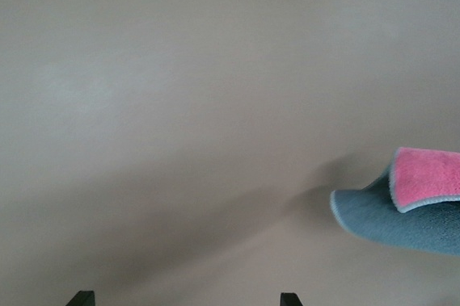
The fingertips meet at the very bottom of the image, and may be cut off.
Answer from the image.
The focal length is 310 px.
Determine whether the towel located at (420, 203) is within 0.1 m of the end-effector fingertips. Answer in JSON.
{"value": false}
